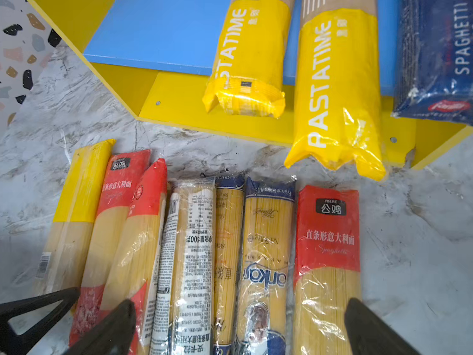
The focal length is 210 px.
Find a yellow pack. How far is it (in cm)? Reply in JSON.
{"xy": [246, 80], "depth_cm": 20.0}
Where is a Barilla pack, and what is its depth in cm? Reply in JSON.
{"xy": [453, 77], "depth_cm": 16.0}
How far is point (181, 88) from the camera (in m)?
0.432
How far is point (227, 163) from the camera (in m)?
0.376
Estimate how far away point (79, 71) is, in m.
0.517
